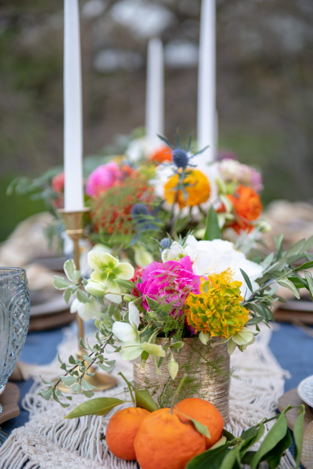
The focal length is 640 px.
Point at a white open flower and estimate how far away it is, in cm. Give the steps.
Position in the image: (222, 262)
Endpoints: (186, 243), (257, 278)
Size in the image = sqrt((257 - 186)**2 + (278 - 243)**2) = 79 px
Real size ~ 7.5 cm
Distance from the camera = focal length * real size / size in the image = 640 * 7.5 / 79 = 60.8 cm
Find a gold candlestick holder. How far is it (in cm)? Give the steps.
Position in the image: (75, 236)
Endpoints: (71, 211), (98, 389)
Size in the image = sqrt((98 - 71)**2 + (389 - 211)**2) = 180 px
Real size ~ 21.1 cm
Distance from the camera = focal length * real size / size in the image = 640 * 21.1 / 180 = 75.0 cm
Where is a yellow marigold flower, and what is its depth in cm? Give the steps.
Position in the image: (216, 308)
Endpoints: (202, 278), (230, 336)
Size in the image = sqrt((230 - 202)**2 + (336 - 278)**2) = 64 px
Real size ~ 5.6 cm
Distance from the camera = focal length * real size / size in the image = 640 * 5.6 / 64 = 56.0 cm
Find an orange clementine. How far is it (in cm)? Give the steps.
Position in the image: (124, 431)
Endpoints: (116, 455), (132, 407)
Size in the image = sqrt((132 - 116)**2 + (455 - 407)**2) = 51 px
Real size ~ 4.4 cm
Distance from the camera = focal length * real size / size in the image = 640 * 4.4 / 51 = 55.2 cm
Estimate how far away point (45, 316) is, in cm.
98.8
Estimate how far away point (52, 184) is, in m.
0.946
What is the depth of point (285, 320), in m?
0.978
